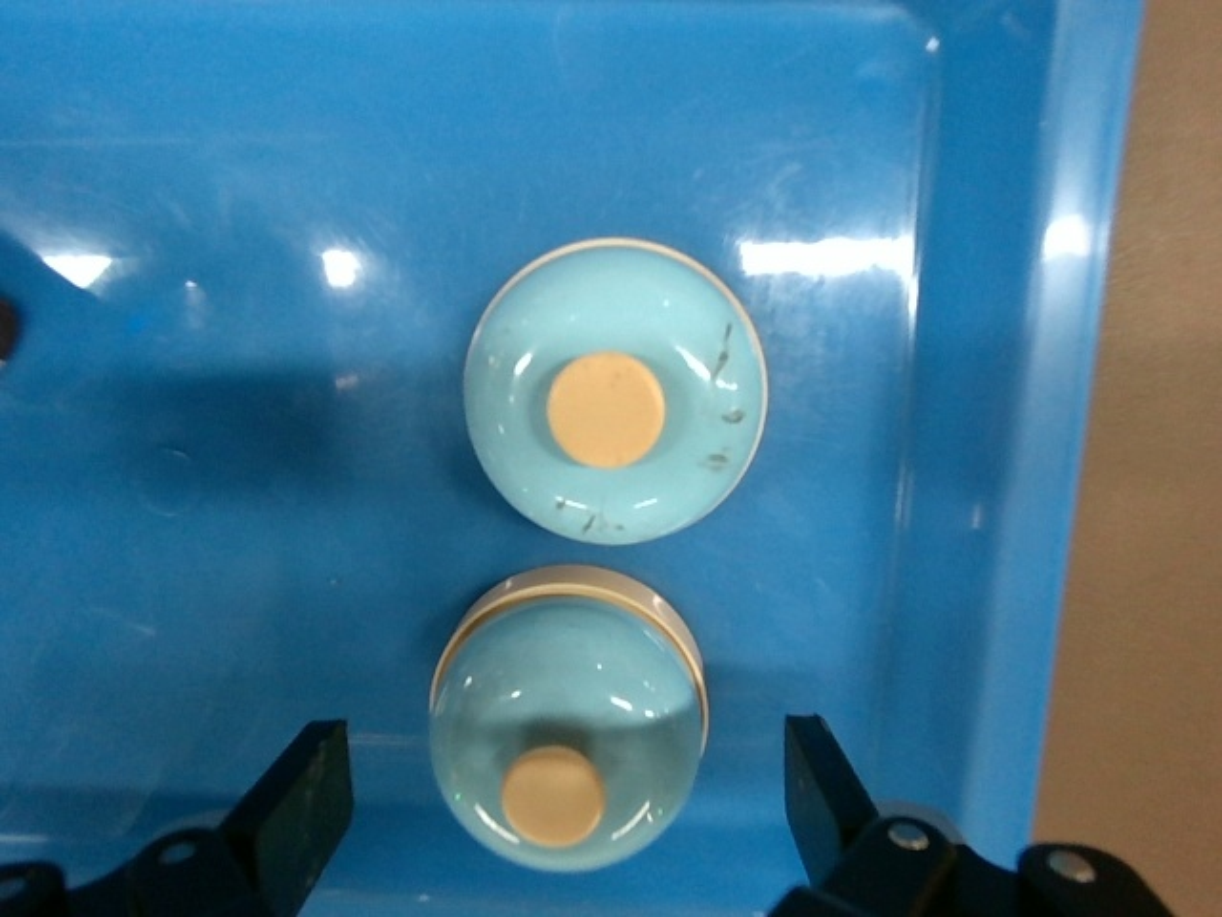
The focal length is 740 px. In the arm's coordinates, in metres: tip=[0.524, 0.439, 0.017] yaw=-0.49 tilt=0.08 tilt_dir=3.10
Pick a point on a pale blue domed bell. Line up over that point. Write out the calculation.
Pale blue domed bell: at (568, 719)
Spot straight below the gripper: (566, 730)
Offset right in the picture ≈ 0.002 m
Offset up in the picture ≈ 0.013 m
Picture right, in the arm's axes = (cos(yaw), sin(yaw)) = (cos(-0.49), sin(-0.49)) = (0.882, -0.471)
Picture up, in the arm's axes = (-sin(yaw), cos(yaw)) = (0.471, 0.882)
Move = offset right * picture right + offset up * picture up = 0.002 * (0.882, -0.471) + 0.013 * (0.471, 0.882) = (0.008, 0.011) m
Target = tip + move = (0.524, 0.439) + (0.008, 0.011) = (0.532, 0.450) m
Distance to move = sqrt(0.008^2 + 0.011^2) = 0.014 m
Already lined up (within 0.02 m)? 0.014 < 0.02, so yes
